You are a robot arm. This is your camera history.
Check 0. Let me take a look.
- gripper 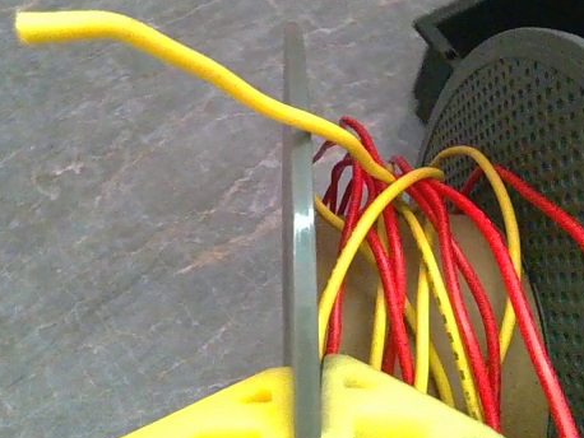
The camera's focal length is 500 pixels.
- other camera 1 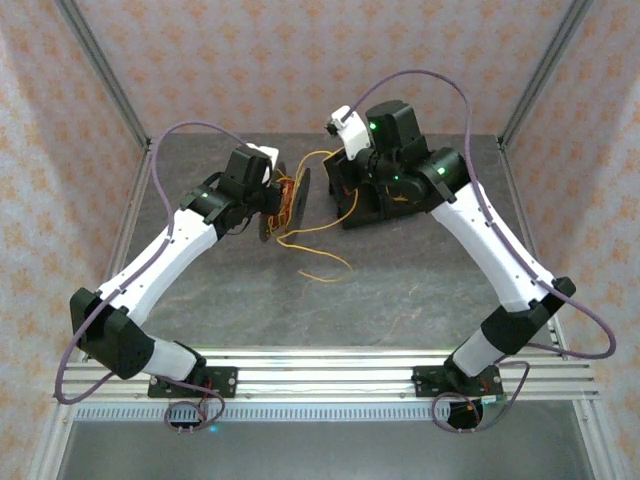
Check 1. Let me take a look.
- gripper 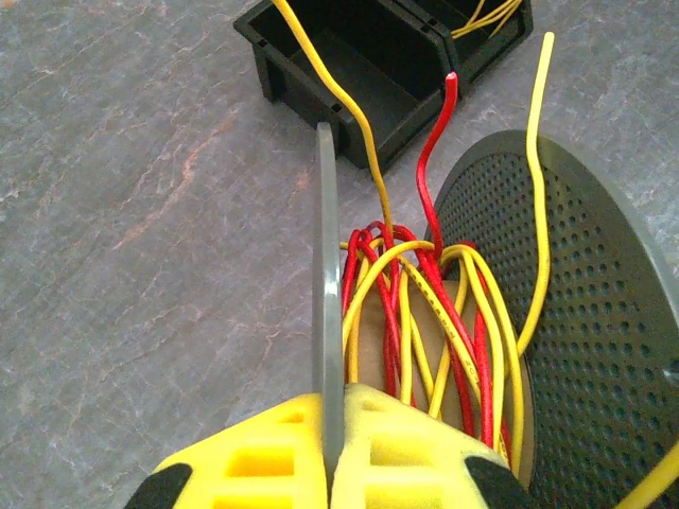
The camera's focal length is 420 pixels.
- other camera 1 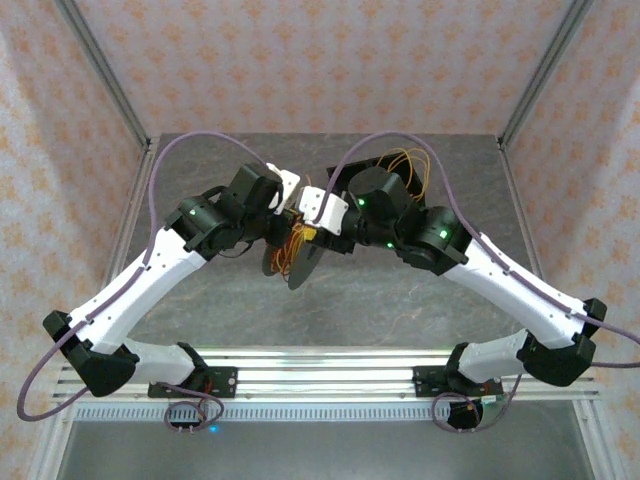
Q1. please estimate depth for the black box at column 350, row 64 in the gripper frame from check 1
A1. 44.1 centimetres

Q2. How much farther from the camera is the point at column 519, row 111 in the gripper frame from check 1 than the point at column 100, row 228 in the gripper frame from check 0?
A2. 7.5 centimetres

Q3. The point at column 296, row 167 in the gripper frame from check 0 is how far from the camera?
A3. 7.5 centimetres

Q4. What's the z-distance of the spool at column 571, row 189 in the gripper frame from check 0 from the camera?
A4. 10.8 centimetres

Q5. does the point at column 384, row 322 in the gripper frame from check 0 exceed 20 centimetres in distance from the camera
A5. Nope

